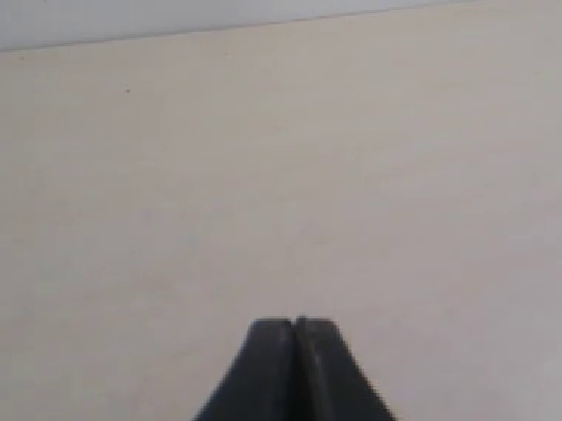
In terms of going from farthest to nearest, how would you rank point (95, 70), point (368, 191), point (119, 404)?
point (95, 70) > point (368, 191) > point (119, 404)

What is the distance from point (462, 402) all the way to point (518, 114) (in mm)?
328

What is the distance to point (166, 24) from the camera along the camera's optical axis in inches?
26.15

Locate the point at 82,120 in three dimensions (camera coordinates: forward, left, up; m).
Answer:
(0.557, 0.152, 0.069)

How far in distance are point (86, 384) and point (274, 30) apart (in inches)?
16.77

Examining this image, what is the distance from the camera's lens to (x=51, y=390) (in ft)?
1.268

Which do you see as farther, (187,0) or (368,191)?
(187,0)

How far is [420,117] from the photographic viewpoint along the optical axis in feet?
2.066

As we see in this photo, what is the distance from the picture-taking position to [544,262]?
515 millimetres

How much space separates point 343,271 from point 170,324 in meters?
0.120

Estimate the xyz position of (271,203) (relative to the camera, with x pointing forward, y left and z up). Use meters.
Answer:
(0.517, 0.007, 0.005)

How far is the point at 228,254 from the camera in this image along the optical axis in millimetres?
475

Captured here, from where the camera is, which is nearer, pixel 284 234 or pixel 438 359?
pixel 438 359

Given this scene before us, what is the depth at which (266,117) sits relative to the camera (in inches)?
23.47

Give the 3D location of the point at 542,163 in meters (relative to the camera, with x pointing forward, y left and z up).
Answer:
(0.604, -0.217, 0.040)

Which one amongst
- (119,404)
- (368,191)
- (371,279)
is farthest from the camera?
(368,191)

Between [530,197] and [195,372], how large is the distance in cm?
30.7

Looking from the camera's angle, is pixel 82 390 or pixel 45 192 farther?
pixel 45 192

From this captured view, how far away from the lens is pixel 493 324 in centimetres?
46.5

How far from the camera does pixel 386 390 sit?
0.416 meters

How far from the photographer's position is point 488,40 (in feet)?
2.484

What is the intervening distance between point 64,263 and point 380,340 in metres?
0.198

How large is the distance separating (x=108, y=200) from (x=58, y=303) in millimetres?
92
